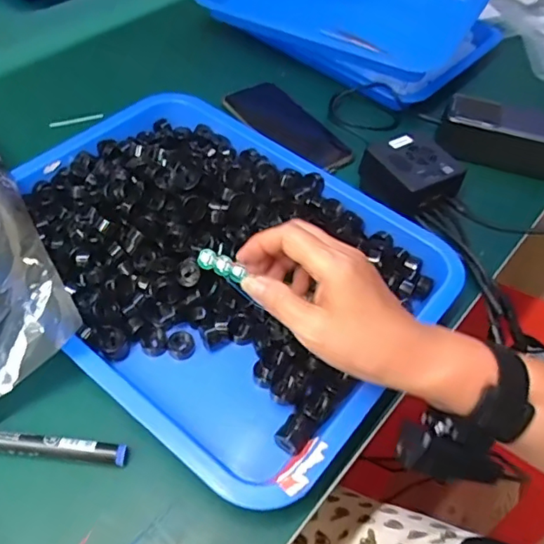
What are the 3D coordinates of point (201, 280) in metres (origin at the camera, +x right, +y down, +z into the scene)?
(-0.057, 0.007, 0.432)

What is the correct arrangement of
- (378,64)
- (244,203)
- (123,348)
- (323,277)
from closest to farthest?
(323,277)
(123,348)
(244,203)
(378,64)

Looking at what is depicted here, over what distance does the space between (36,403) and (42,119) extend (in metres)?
0.471

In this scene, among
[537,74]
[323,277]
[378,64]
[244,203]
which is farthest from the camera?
[537,74]

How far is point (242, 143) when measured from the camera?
56.7cm

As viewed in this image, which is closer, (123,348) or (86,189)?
(123,348)

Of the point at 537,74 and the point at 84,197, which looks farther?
the point at 537,74

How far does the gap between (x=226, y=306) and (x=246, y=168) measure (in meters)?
0.170

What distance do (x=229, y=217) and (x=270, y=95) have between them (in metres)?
0.268

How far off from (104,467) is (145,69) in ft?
1.823

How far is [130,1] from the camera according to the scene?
2.744ft

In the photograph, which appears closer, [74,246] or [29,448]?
[29,448]

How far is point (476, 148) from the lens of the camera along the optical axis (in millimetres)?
633

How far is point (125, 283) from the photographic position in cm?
43.0

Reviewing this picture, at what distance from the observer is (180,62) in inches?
28.93

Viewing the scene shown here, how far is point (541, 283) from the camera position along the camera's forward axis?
151.3 centimetres

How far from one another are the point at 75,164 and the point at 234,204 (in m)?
0.169

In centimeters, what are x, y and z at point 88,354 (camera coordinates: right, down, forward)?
(-13.5, 6.0, 38.7)

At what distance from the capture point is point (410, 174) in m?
0.531

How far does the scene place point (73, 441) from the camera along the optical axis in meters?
0.366

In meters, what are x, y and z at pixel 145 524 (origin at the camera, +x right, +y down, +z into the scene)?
(-0.084, 0.168, 0.351)

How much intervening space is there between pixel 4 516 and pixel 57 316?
0.447ft

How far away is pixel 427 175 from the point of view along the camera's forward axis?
0.528 m
